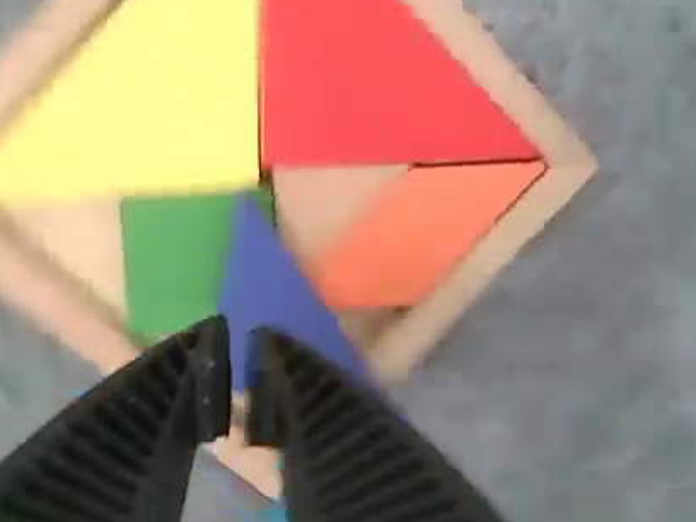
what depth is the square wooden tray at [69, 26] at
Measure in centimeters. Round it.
Somewhere near 16 cm.

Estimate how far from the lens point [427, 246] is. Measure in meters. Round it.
That's 0.20 m.

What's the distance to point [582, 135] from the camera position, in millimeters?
Depth: 208 mm.

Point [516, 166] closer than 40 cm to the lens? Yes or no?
Yes.

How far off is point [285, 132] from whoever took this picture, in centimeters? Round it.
The camera is 18 cm from point [285, 132].

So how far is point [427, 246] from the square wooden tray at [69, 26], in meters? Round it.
I get 0.10 m.

